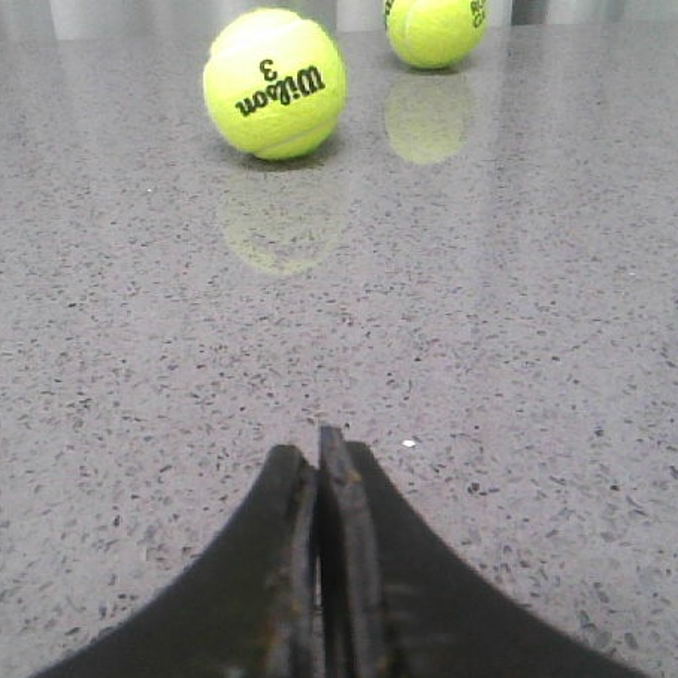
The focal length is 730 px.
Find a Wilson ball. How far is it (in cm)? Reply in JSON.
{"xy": [274, 82], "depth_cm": 32.9}
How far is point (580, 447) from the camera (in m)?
0.192
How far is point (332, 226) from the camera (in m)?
0.305
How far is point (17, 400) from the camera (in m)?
0.215
